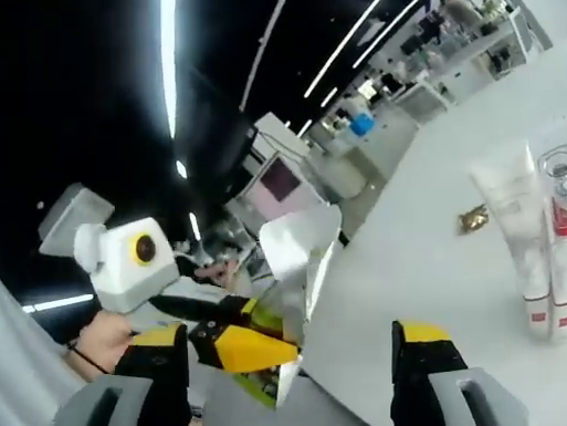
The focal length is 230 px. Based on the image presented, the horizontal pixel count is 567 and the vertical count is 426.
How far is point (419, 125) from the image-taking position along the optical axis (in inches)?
71.07

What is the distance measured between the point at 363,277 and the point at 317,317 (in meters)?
0.148

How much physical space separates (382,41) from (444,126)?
5163 mm

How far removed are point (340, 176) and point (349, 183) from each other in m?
0.185

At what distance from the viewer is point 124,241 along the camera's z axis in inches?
5.84

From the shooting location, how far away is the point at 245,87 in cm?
348.3

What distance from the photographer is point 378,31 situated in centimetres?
386.6

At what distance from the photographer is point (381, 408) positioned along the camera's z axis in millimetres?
198

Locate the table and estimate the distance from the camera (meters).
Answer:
(436, 290), 0.293 meters

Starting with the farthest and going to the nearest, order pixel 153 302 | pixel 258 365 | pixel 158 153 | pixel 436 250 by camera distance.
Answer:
pixel 158 153, pixel 436 250, pixel 153 302, pixel 258 365

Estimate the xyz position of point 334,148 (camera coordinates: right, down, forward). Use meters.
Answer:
(0.797, -1.019, 3.550)

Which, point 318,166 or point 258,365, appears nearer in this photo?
point 258,365

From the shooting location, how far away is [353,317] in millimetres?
422

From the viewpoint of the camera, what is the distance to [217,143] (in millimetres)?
732

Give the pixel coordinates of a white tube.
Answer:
(516, 229)

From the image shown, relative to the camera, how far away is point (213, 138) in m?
0.729

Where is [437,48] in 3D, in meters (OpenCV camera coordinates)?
(2.652, -2.948, 2.664)

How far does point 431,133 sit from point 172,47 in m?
1.931

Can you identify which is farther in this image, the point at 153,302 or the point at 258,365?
the point at 153,302
